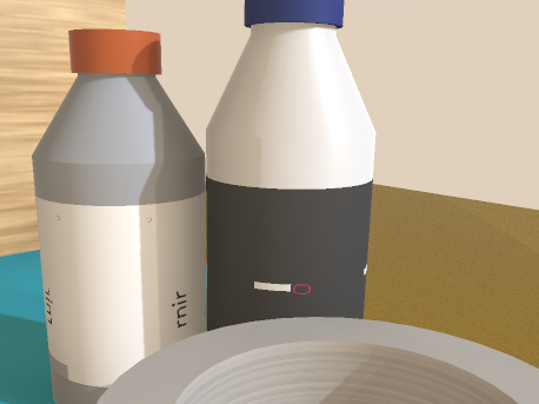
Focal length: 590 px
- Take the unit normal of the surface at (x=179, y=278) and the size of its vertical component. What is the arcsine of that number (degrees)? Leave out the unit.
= 0
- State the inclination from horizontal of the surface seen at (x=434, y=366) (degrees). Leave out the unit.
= 90
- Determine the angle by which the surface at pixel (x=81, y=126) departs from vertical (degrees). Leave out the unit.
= 33
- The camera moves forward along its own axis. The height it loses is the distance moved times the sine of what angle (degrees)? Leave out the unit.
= 11
